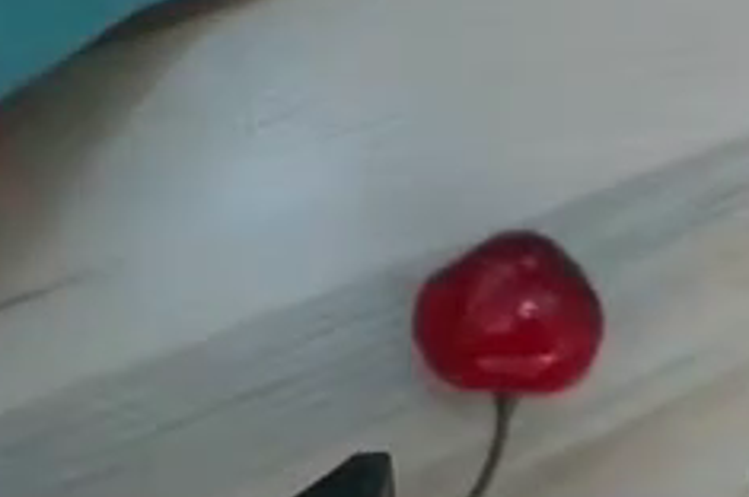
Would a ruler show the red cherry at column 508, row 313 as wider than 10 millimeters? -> Yes
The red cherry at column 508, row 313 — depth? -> 145 millimeters
